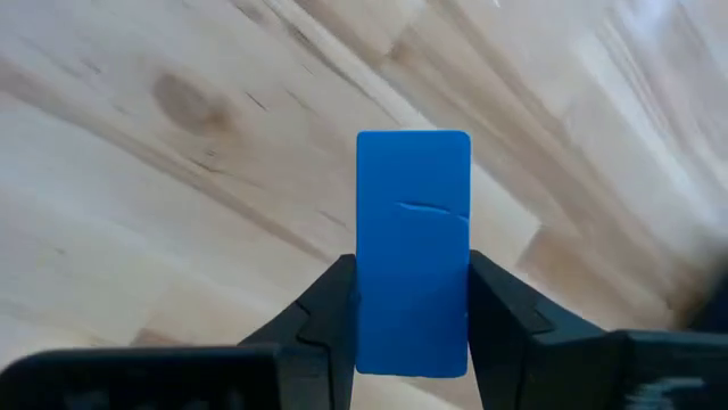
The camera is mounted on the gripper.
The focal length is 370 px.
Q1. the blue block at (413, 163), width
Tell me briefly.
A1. 28 millimetres

